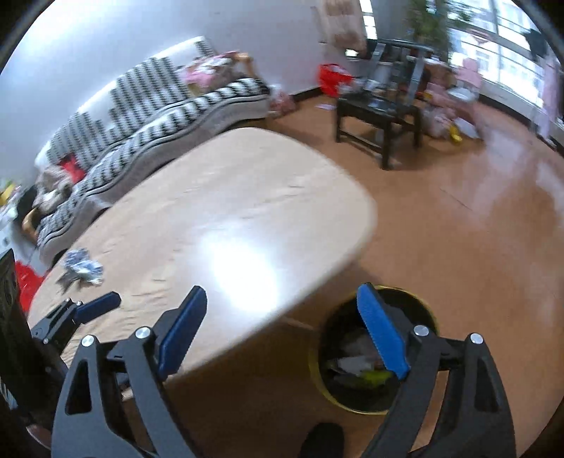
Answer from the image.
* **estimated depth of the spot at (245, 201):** 0.328 m
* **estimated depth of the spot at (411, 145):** 1.032 m
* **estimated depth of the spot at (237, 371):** 0.548 m
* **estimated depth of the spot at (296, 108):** 1.730 m
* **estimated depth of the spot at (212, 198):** 0.358 m
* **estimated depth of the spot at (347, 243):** 0.236 m
